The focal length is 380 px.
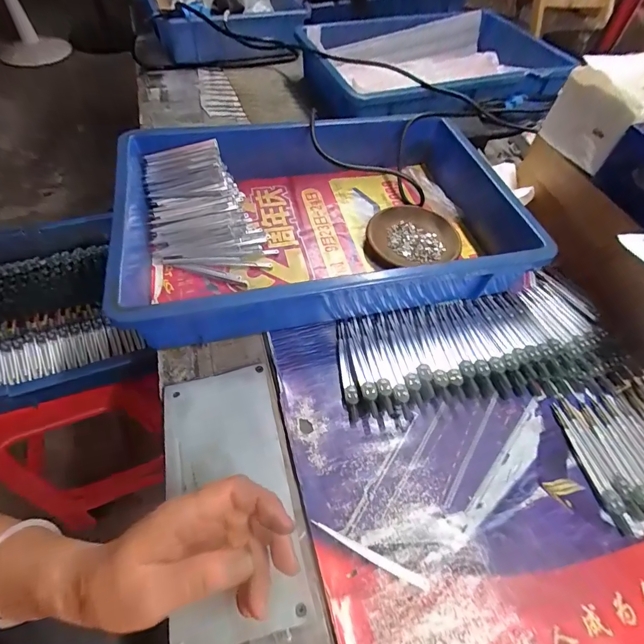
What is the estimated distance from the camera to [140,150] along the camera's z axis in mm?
448

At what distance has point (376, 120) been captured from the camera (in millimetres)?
518

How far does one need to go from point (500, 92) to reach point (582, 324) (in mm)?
428

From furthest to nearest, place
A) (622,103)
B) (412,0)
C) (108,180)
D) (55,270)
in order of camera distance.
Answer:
(108,180), (412,0), (55,270), (622,103)

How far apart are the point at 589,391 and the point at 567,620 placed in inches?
7.96

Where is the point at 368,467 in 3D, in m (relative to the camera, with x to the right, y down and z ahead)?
(0.040, 0.126, 0.325)

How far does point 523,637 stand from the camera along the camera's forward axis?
266 millimetres

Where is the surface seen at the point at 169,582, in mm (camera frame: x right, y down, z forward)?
(-86, 146, 211)

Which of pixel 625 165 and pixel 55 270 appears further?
pixel 55 270

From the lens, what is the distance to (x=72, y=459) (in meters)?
0.90

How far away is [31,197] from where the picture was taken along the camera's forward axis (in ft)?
4.35

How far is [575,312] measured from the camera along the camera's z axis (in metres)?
0.42

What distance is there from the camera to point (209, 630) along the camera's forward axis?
251 mm

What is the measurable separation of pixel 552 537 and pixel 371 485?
15.0 cm

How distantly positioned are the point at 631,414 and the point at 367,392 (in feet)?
0.85

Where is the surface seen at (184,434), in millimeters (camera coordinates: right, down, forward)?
(-115, 95, 316)

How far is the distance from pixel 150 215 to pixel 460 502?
1.423ft

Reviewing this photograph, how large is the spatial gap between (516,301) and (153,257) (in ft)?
1.37

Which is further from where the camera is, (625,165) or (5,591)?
(625,165)

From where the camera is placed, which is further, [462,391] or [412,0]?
[412,0]

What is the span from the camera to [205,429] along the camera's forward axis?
0.32 m

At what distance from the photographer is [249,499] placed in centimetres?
23.3

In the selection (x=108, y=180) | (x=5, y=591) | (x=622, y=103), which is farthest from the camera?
(x=108, y=180)
